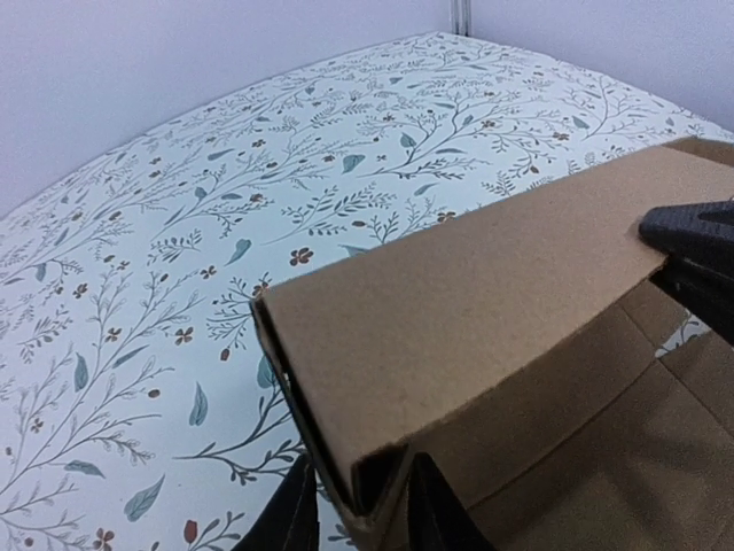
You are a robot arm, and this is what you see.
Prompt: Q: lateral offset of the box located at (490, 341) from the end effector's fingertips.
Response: To be in line with the box located at (490, 341), the fingertips should slide 2.2 cm right.

